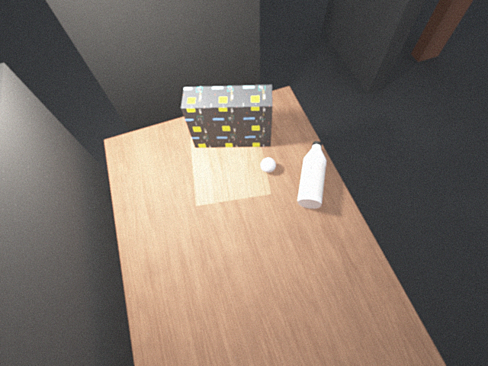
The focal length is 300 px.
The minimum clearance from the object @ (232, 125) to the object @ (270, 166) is 6.2 cm.
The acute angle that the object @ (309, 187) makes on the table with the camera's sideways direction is 78°.
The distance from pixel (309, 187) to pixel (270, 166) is 14.3 cm.
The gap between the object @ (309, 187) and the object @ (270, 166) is 8.3 cm.
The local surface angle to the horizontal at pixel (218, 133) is 90°.
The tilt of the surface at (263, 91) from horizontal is 0°.
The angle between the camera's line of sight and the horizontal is 62°.
